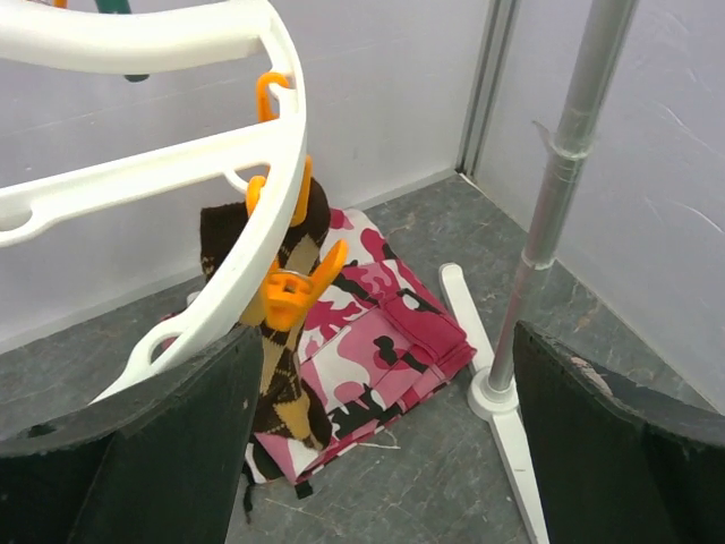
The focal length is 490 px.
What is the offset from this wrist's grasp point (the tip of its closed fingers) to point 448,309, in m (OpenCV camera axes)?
(0.105, 0.030, 0.485)

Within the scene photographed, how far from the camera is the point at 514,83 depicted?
27.16 inches

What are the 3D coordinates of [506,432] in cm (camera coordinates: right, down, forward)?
(15.5, 17.2, 51.4)

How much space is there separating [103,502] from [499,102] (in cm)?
76.3

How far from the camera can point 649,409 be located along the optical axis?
0.079m

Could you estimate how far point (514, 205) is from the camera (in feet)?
2.533

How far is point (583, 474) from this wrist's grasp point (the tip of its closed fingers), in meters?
0.071

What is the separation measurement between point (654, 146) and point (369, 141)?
0.365 meters

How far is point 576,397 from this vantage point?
9.4 centimetres

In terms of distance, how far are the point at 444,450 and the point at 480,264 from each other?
0.898 feet

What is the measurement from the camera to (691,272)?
1.829 feet

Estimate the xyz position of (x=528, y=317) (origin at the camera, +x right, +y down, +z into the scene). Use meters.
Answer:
(0.142, 0.039, 0.410)

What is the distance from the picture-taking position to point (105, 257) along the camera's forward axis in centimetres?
61.0

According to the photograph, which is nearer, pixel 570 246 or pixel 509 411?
pixel 509 411

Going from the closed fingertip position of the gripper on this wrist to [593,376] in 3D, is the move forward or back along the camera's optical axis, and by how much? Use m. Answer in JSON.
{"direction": "back", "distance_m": 0.053}

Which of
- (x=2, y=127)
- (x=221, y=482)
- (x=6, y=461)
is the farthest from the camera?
(x=2, y=127)

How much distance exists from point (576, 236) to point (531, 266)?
1.276ft

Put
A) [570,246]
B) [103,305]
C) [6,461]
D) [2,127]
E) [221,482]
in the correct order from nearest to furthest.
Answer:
1. [6,461]
2. [221,482]
3. [2,127]
4. [103,305]
5. [570,246]

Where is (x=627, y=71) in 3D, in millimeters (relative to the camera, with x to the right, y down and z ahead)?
(301, -227, 535)

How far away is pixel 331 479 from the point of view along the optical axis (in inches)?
19.76

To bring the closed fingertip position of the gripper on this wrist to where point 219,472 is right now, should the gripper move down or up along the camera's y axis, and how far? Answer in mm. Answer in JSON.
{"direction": "down", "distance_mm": 26}

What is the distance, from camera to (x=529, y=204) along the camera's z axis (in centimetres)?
75.5

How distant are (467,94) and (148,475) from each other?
75.2cm

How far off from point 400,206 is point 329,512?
0.444 metres

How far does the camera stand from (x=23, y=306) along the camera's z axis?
59.6 cm

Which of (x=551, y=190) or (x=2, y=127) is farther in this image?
(x=2, y=127)

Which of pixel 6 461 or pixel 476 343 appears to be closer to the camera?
pixel 6 461
